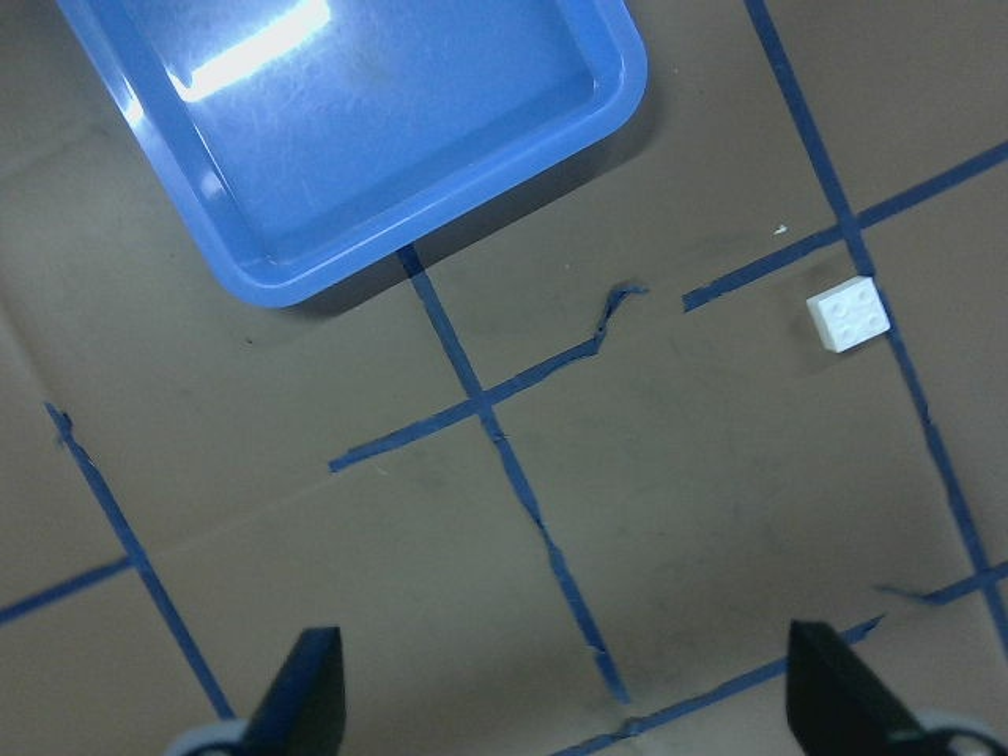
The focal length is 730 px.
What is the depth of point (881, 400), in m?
0.437
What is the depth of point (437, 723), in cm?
47.6
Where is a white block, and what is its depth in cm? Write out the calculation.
Position in the image: (848, 314)
Edge pixels: (837, 287), (861, 342)
Size in the image = sqrt((861 - 837)^2 + (342 - 287)^2) = 60 px
Physical size: about 3.4 cm
Distance = focal length * physical size / size in the image = 730 * 3.4 / 60 = 41.4 cm
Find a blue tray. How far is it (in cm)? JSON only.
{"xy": [312, 133], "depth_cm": 42.4}
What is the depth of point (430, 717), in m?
0.475
